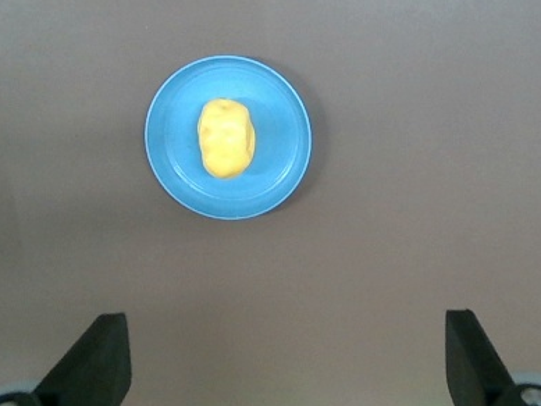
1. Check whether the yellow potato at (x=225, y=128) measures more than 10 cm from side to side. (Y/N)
N
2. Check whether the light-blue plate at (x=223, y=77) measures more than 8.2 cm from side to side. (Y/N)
Y
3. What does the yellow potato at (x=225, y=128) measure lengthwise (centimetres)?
9.0 cm
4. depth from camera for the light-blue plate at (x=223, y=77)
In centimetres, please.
63.8 cm
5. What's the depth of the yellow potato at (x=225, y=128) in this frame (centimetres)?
60.2 cm
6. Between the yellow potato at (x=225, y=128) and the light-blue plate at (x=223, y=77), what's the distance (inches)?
2.8 in
